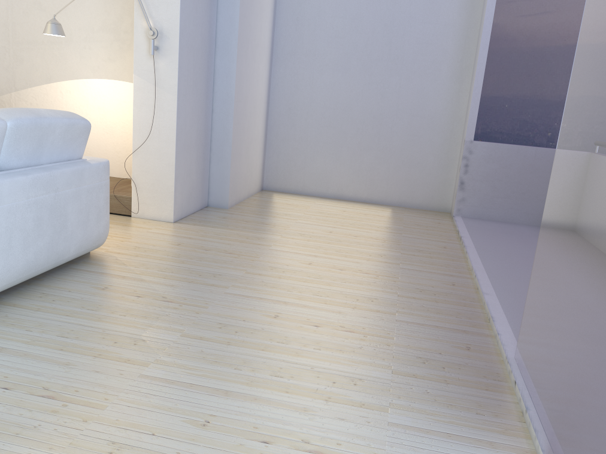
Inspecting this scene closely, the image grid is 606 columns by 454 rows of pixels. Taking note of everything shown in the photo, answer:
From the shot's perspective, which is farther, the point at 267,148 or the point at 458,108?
the point at 267,148

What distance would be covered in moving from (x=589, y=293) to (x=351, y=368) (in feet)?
3.10

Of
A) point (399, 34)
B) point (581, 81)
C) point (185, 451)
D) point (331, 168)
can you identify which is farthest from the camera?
point (331, 168)

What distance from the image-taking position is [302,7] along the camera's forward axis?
17.7 feet

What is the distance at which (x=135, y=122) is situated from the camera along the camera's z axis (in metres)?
3.99

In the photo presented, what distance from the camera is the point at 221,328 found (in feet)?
7.78

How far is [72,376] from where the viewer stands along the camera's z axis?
6.17 feet

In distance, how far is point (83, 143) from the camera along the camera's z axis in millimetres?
2999

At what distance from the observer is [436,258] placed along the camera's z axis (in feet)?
12.5

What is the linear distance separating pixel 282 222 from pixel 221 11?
183 centimetres

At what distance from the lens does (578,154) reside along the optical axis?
1.77m

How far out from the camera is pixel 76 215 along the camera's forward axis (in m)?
2.85

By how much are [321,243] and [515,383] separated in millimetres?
2041

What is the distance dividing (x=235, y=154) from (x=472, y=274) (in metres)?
2.35

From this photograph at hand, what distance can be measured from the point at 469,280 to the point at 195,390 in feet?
6.86

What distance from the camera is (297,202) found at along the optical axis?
5.35m

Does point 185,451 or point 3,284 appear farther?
point 3,284

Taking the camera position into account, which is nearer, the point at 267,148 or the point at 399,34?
the point at 399,34

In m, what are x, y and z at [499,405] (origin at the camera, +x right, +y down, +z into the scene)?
(0.72, 0.65, 1.94)

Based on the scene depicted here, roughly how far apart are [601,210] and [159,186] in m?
3.22

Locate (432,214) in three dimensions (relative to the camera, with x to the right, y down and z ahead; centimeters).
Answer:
(131, -13, 537)

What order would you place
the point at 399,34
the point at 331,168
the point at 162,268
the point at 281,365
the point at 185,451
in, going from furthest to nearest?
the point at 331,168 > the point at 399,34 > the point at 162,268 > the point at 281,365 > the point at 185,451

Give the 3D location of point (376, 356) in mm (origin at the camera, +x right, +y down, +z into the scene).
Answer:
(309, 545, 2240)
